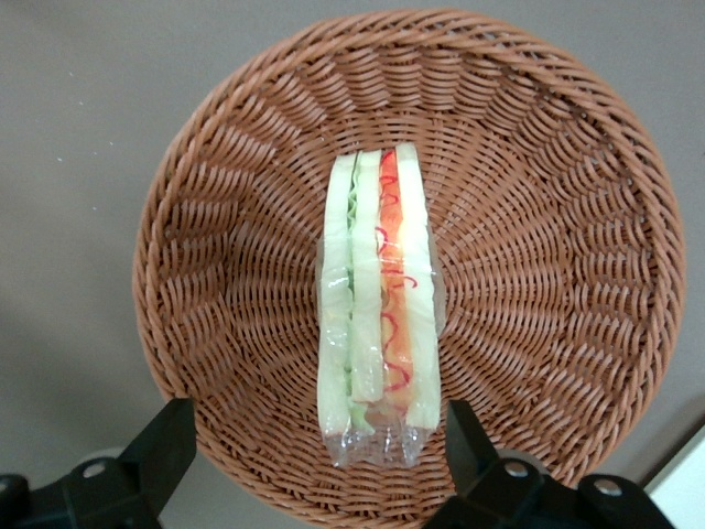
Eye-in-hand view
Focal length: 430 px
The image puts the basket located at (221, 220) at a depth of 26 cm.
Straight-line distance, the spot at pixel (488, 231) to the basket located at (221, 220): 16 cm.
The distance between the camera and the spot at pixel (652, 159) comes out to 21 cm.
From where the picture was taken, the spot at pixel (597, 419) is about 24 cm away.
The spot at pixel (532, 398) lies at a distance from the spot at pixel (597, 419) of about 4 cm.
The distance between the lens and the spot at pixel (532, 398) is 27 cm.
